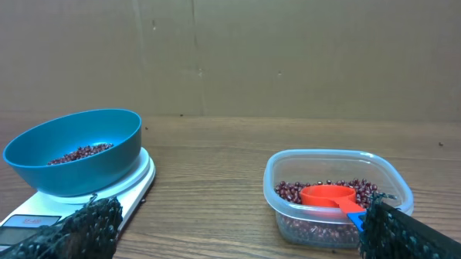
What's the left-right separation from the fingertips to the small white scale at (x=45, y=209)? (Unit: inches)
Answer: Left by 10.6 inches
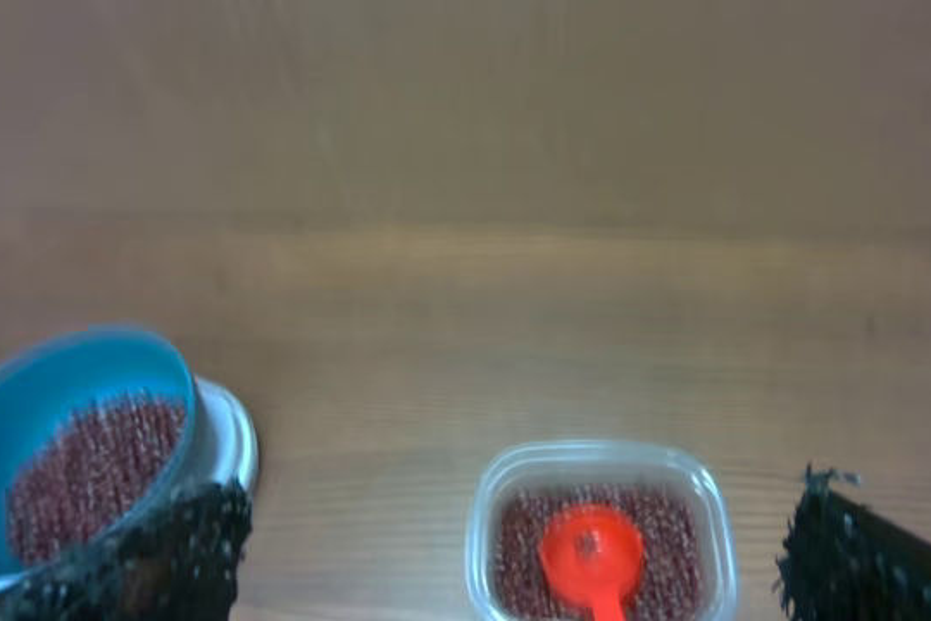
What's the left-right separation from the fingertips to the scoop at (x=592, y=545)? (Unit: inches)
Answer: Right by 1.7 inches
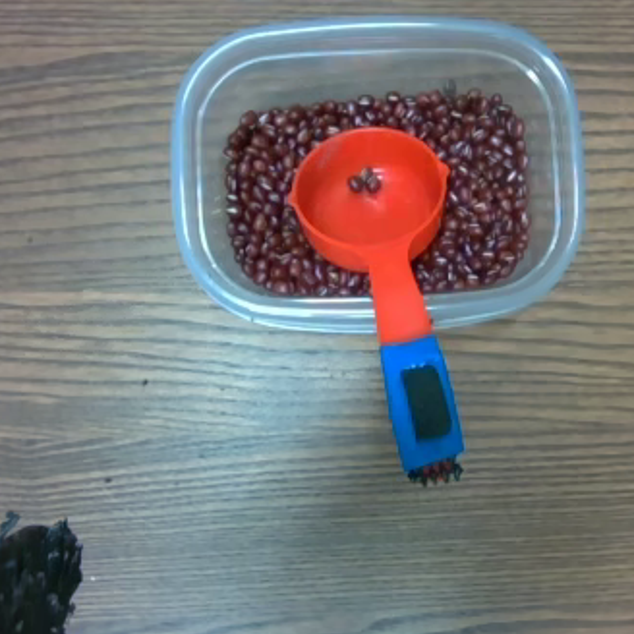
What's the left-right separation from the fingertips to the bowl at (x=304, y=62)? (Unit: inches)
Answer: Left by 1.4 inches
